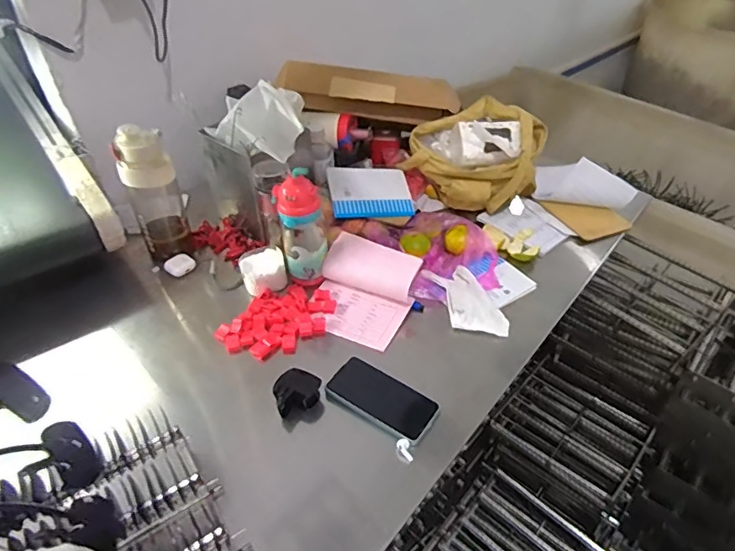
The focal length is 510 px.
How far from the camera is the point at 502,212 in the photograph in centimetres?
110.3

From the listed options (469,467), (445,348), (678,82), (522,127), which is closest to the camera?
(445,348)

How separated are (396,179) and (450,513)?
0.807 metres

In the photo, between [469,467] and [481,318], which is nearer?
[481,318]

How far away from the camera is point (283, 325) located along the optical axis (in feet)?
2.831

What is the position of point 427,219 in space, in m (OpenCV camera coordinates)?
(0.123, -0.113, 1.029)

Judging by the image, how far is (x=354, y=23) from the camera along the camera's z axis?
1340 millimetres

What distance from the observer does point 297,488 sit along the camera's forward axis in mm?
1017

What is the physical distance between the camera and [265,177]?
904mm

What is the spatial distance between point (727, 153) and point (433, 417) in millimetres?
1560

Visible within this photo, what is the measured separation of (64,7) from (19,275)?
49.1 centimetres

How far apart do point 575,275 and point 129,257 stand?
0.850m

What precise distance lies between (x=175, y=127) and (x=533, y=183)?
2.555 ft

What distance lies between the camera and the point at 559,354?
126.8 cm

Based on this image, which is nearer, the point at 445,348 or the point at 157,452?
the point at 157,452

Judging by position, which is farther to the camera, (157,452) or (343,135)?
(343,135)

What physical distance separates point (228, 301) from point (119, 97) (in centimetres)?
47.1

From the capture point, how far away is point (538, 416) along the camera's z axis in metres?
1.227

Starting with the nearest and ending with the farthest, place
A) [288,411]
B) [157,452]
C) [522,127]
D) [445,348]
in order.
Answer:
[157,452], [288,411], [445,348], [522,127]

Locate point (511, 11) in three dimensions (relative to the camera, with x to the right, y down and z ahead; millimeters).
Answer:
(476, -868, 1637)

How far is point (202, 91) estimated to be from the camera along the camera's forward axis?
44.26 inches

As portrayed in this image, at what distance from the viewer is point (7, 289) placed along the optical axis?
85.6 centimetres

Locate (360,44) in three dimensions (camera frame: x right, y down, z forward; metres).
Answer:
(-0.016, -0.630, 1.400)
